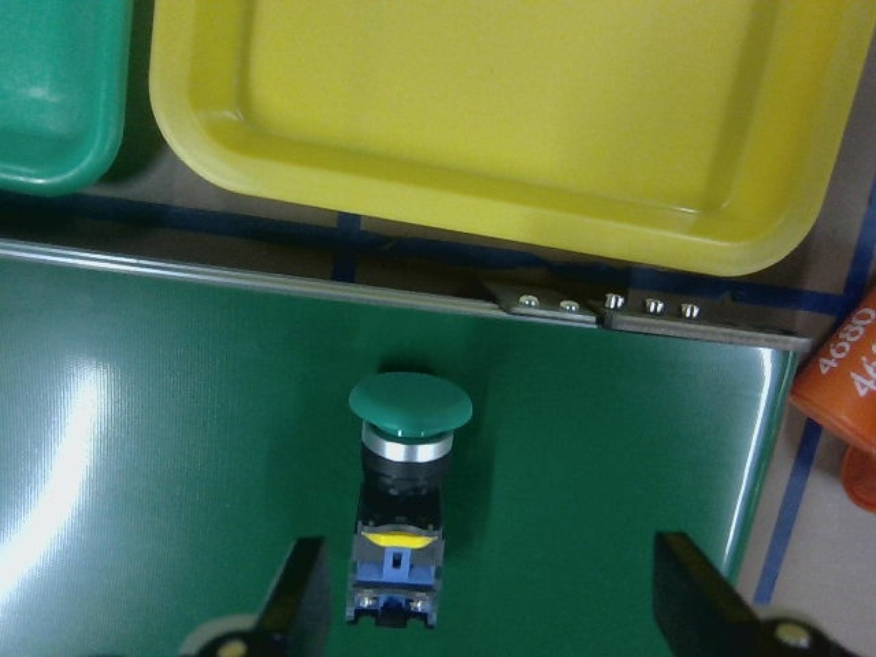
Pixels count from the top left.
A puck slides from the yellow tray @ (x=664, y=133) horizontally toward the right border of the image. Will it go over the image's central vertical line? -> no
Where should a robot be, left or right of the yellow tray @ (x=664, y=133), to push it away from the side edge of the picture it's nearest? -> right
